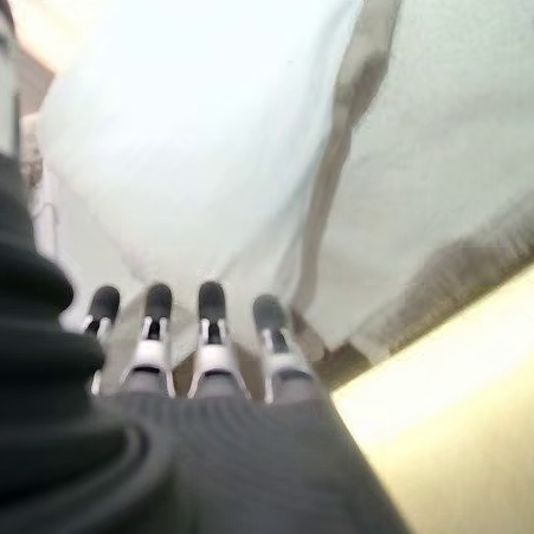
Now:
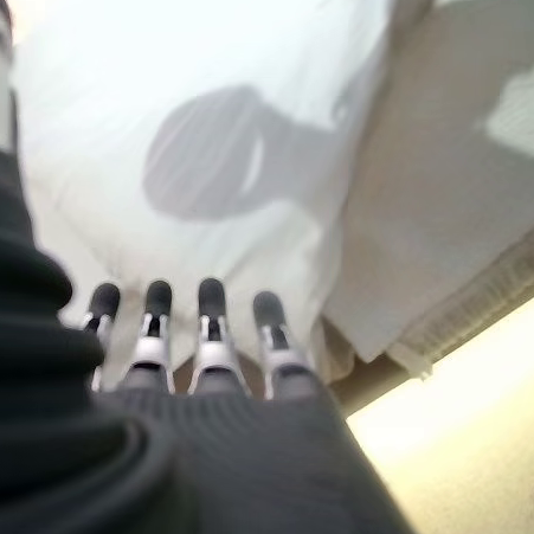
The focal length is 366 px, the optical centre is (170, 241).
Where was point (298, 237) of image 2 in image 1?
[271, 252]
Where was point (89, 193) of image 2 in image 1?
[115, 208]
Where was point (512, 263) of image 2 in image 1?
[455, 272]
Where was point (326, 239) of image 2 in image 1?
[293, 254]
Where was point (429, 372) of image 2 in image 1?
[387, 357]
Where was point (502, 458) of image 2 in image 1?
[460, 431]
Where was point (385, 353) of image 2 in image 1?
[348, 343]
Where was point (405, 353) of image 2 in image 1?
[365, 343]
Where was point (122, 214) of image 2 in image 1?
[140, 228]
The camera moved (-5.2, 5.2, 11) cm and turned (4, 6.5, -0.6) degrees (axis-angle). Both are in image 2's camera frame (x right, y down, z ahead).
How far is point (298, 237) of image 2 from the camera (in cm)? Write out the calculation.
Match in image 1: (271, 252)
Lens distortion: small
With the camera's turn undone = (271, 252) rotated by (-4, -6.5, 0.6) degrees = (228, 278)
Parallax in x = 228 - 298 = -70 px
Pixels from centre = 228 - 170 = 58 px
Depth = (focal length * move right - pixels from centre * move ahead) / parallax = (366 * (-5.2) - 58 * 11) / (-70) = (-1903.2 - 638) / (-70) = -2541.2 / (-70) = 36.3 cm
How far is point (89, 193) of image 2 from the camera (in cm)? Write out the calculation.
Match in image 1: (115, 208)
Lens distortion: small
With the camera's turn undone = (115, 208) rotated by (-4, -6.5, 0.6) degrees = (72, 232)
Parallax in y = 232 - 193 = 39 px
Pixels from centre = 232 - 241 = -9 px
Depth = (focal length * move down - pixels from centre * move ahead) / parallax = (366 * 5.2 - (-9) * 11) / 39 = (1903.2 - (-99)) / 39 = 2002.2 / 39 = 51.3 cm
